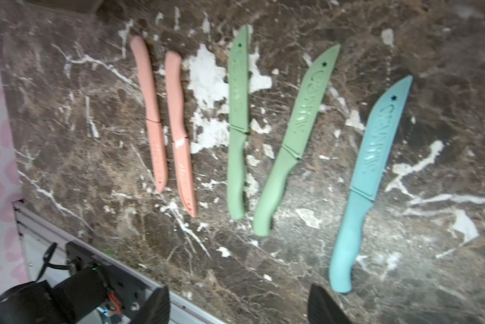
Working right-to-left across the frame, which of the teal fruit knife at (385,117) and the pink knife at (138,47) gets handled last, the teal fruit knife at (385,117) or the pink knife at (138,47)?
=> the pink knife
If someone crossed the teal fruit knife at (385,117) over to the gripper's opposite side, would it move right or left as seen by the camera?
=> left
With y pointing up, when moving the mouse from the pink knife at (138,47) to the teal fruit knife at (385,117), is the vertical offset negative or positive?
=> negative
